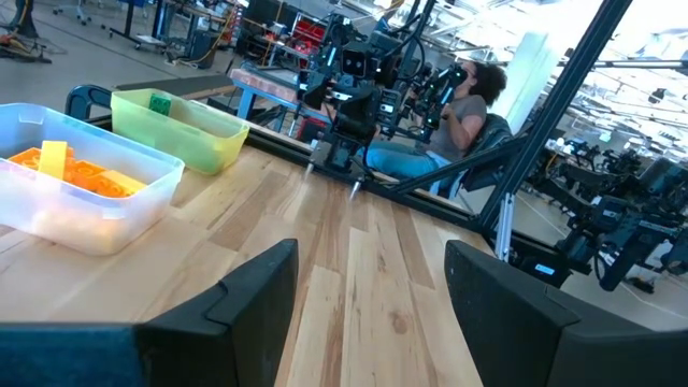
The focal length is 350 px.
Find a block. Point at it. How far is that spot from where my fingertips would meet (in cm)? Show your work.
Where the fingertips would meet: at (378, 257), depth: about 11.0 cm
Block: at (54, 149), depth: about 34.5 cm
Forward = object depth - fingertip depth = 34.5 - 11.0 = 23.5 cm
Right of the fingertips: about -30.3 cm
Down from the fingertips: about -6.6 cm
Distance = sqrt(forward^2 + right^2 + down^2) = sqrt(23.5^2 + (-30.3)^2 + (-6.6)^2) = 38.9 cm
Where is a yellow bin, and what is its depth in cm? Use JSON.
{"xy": [199, 133], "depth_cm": 50.6}
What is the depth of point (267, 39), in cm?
385.5
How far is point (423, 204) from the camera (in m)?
0.764
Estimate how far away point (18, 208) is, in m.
0.291
